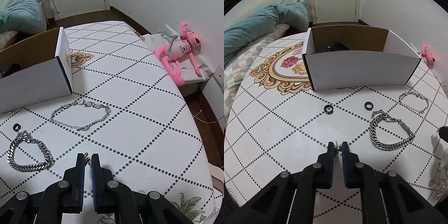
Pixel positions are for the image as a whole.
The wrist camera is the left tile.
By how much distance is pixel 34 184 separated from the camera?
0.126 m

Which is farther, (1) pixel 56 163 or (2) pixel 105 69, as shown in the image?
(2) pixel 105 69

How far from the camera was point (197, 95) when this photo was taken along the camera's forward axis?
71.1 cm

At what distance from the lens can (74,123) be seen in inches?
6.81

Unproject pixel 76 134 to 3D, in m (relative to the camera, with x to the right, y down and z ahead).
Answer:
(-0.045, 0.028, 0.164)

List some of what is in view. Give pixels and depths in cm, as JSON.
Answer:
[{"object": "pink plush toy", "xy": [181, 49], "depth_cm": 59.9}]

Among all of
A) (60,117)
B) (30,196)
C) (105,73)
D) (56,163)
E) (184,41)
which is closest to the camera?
(30,196)

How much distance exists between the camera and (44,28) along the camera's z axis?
1086mm

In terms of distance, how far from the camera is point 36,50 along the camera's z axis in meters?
0.223

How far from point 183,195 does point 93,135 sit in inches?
5.37

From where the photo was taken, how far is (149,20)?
3.205 ft

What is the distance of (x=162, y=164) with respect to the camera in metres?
0.142

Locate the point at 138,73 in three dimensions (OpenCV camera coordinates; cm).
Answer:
(4.7, -6.5, 22.2)

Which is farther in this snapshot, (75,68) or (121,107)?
(75,68)

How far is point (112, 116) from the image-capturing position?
17.7 centimetres

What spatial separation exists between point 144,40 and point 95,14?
1765 mm

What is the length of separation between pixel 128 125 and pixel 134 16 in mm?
1544

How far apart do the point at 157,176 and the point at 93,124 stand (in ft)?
0.335
